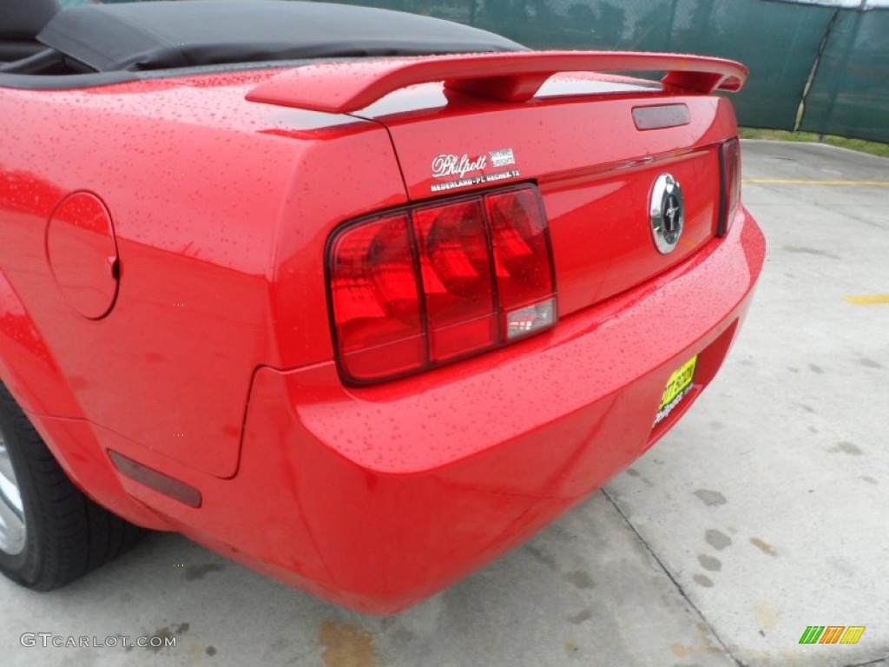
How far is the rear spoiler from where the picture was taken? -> roughly 2.39 meters
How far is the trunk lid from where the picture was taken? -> roughly 2.65 meters
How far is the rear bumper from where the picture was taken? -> roughly 2.35 meters
